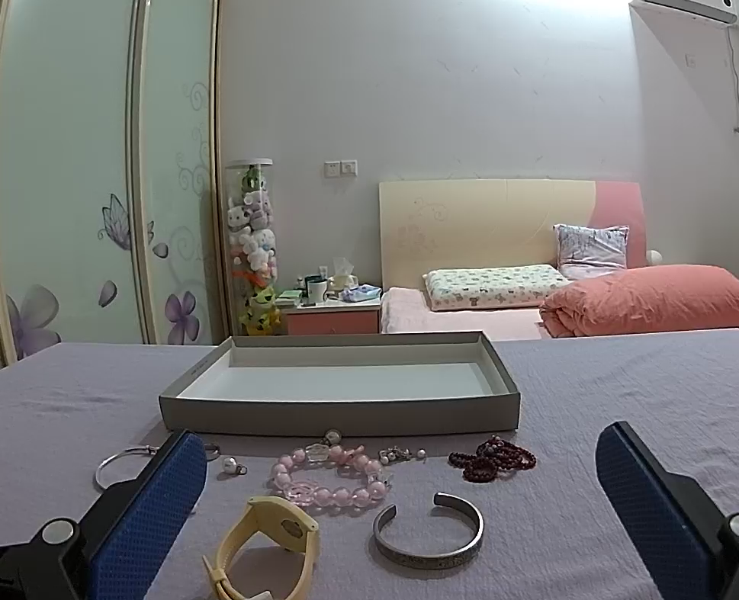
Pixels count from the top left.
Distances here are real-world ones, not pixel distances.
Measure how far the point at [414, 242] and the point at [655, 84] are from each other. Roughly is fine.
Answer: about 6 ft
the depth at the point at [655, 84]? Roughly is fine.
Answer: about 7 ft
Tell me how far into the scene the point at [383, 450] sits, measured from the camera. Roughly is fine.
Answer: about 1 ft
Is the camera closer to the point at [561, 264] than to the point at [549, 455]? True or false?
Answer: false
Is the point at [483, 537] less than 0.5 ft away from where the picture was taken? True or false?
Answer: false
